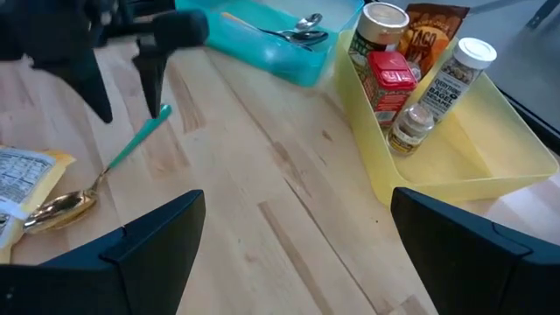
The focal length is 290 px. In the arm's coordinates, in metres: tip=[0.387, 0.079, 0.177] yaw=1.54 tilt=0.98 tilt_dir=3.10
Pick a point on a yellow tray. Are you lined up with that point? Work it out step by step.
Yellow tray: at (483, 157)
Going straight down, the gripper lands at: (287, 296)
Offset right in the image ≈ 0.265 m
Offset up in the image ≈ 0.173 m
Image right, in the arm's axes = (cos(yaw), sin(yaw)) = (cos(1.54), sin(1.54)) = (0.031, 1.000)
Image up, in the arm's axes = (-sin(yaw), cos(yaw)) = (-1.000, 0.031)
Move = offset right × image right + offset up × image up = 0.265 × (0.031, 1.000) + 0.173 × (-1.000, 0.031) = (-0.165, 0.270) m
Goal = tip + move = (0.387, 0.079) + (-0.165, 0.270) = (0.222, 0.349) m
Distance to move = √((-0.165)² + 0.270²) = 0.316 m
Lined up (within 0.02 m)? 0.316 ≥ 0.02, so no
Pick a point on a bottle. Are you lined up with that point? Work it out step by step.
Bottle: at (475, 55)
Going straight down, the gripper lands at: (287, 296)
Offset right in the image ≈ 0.214 m
Offset up in the image ≈ 0.236 m
Image right, in the arm's axes = (cos(yaw), sin(yaw)) = (cos(1.54), sin(1.54)) = (0.031, 1.000)
Image up, in the arm's axes = (-sin(yaw), cos(yaw)) = (-1.000, 0.031)
Move = offset right × image right + offset up × image up = 0.214 × (0.031, 1.000) + 0.236 × (-1.000, 0.031) = (-0.229, 0.221) m
Goal = tip + move = (0.387, 0.079) + (-0.229, 0.221) = (0.158, 0.300) m
Distance to move = √((-0.229)² + 0.221²) = 0.318 m
Lined up (within 0.02 m)? 0.318 ≥ 0.02, so no
